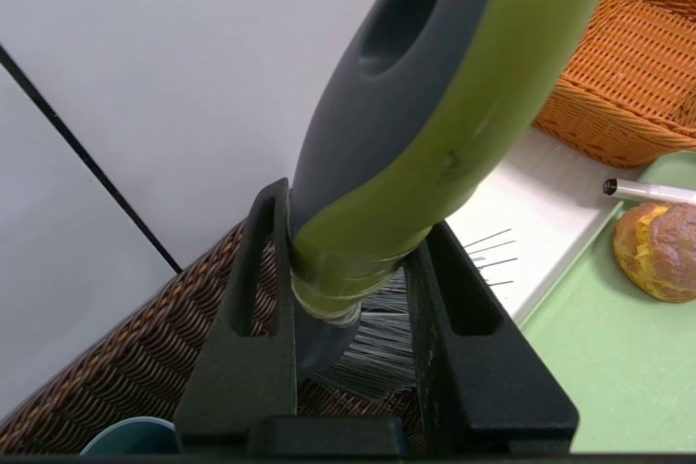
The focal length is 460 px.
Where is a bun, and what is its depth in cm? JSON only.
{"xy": [680, 246], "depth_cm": 31.5}
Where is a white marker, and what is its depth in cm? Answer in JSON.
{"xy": [626, 190], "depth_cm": 37.2}
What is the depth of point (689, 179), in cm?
39.9
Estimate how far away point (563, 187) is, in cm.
41.4
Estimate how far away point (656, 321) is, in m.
0.339
